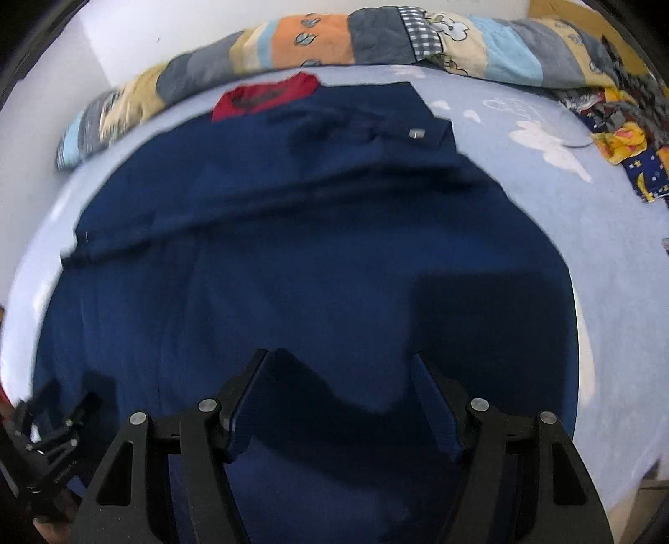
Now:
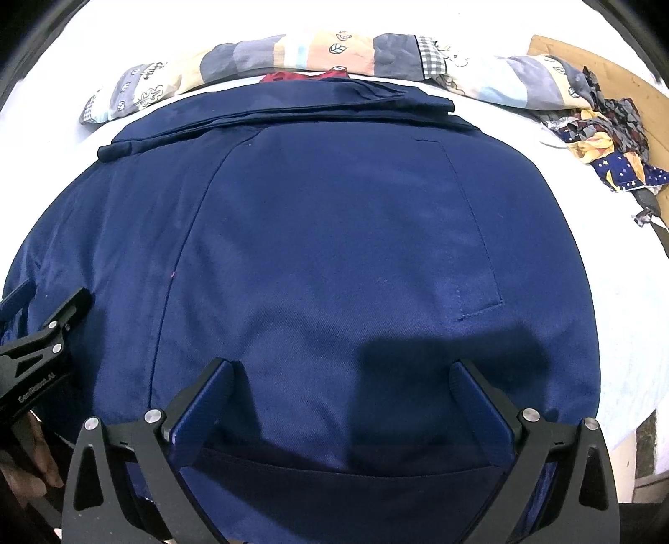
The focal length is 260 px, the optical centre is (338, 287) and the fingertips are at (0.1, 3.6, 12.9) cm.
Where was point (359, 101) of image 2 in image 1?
[321, 167]
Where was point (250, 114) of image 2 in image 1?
[190, 208]
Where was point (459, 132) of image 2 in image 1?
[459, 194]
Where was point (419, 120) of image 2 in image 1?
[407, 188]
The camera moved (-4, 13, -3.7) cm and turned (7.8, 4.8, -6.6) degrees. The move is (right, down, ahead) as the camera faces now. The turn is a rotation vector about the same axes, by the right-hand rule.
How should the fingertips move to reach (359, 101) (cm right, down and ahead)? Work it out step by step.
In image 1: (321, 167)
Lens distortion: too large to triangulate
Estimated depth ≈ 23.3 cm
Right of the camera ≈ 2.4 cm
Down from the camera ≈ -20.8 cm
From the fingertips = (right, down, depth) - fingertips = (2.4, -20.8, 23.3) - (0.1, 3.6, 12.9) = (2.3, -24.4, 10.4) cm
Would closing now pinch that exact spot? no
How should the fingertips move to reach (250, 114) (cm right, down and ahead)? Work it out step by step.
In image 1: (190, 208)
Lens distortion: too large to triangulate
Estimated depth ≈ 22.0 cm
Right of the camera ≈ -9.4 cm
Down from the camera ≈ -18.5 cm
From the fingertips = (right, down, depth) - fingertips = (-9.4, -18.5, 22.0) - (0.1, 3.6, 12.9) = (-9.5, -22.1, 9.1) cm
Would closing now pinch that exact spot? no
